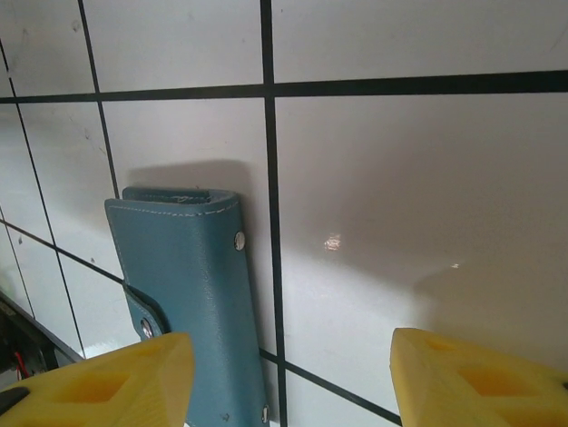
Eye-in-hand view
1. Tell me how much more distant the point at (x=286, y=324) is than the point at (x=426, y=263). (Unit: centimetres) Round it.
4 centimetres.
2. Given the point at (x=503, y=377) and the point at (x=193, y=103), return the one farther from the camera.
The point at (x=193, y=103).
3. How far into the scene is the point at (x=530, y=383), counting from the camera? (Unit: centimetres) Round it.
6 centimetres.
